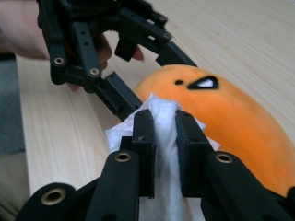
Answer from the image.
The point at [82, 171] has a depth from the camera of 19.6 cm.
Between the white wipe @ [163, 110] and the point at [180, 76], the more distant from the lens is the point at [180, 76].
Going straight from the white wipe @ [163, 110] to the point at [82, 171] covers 13.3 cm.
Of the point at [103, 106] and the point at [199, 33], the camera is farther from the point at [199, 33].
